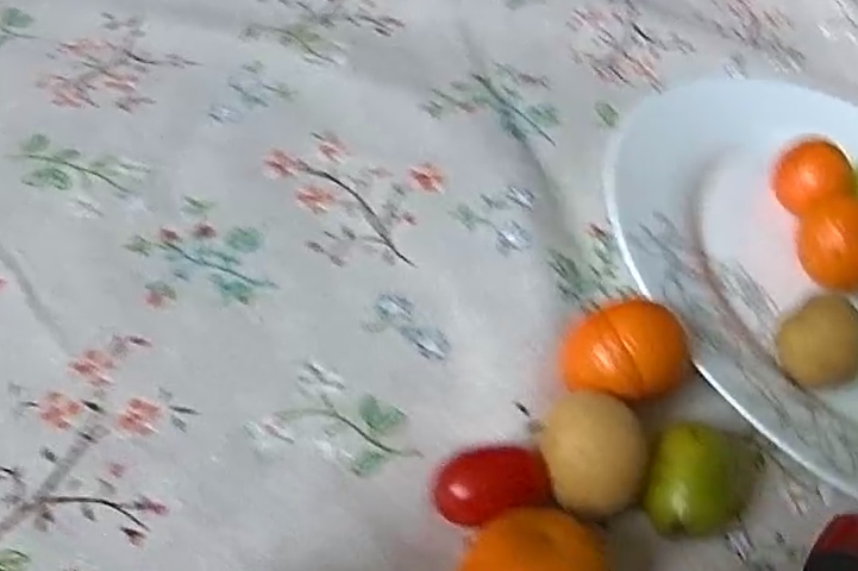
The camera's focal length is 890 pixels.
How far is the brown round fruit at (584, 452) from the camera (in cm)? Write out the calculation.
True size ~ 2.7 cm
Edge pixels: (539, 440), (646, 470)
Apparent size = sqrt((646 - 539)**2 + (470 - 440)**2) = 111 px
Depth = focal length * true size / apparent size = 890 * 2.7 / 111 = 21.6 cm
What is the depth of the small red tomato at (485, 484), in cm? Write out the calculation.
True size ~ 2.8 cm
Edge pixels: (432, 500), (545, 468)
Apparent size = sqrt((545 - 432)**2 + (500 - 468)**2) = 117 px
Depth = focal length * true size / apparent size = 890 * 2.8 / 117 = 21.3 cm
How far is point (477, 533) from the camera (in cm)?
19.3
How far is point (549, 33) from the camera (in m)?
0.341
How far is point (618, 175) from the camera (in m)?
0.275
